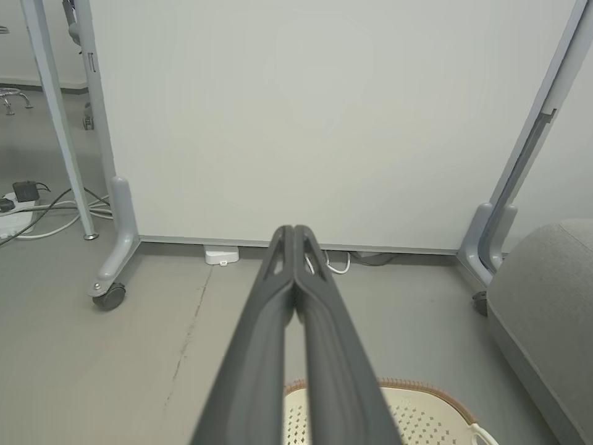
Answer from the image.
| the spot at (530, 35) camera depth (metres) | 0.592 |
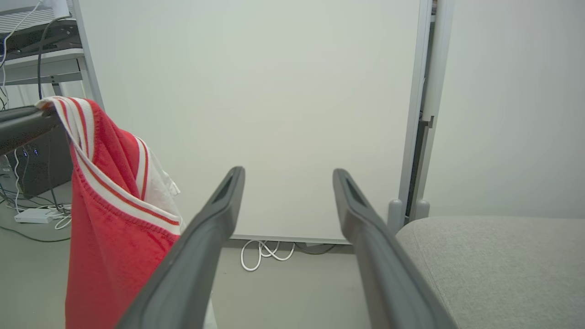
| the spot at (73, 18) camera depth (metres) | 0.778 |
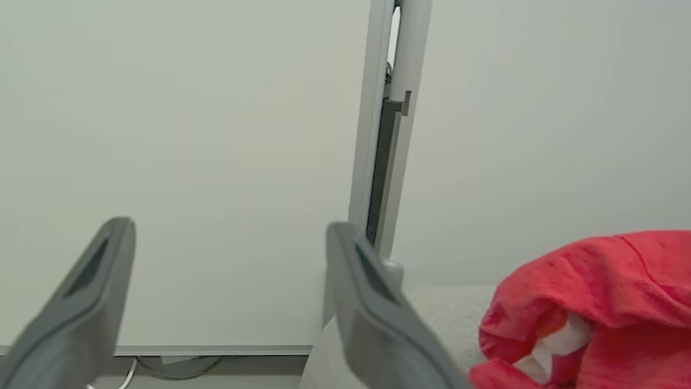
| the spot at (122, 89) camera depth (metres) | 0.604 |
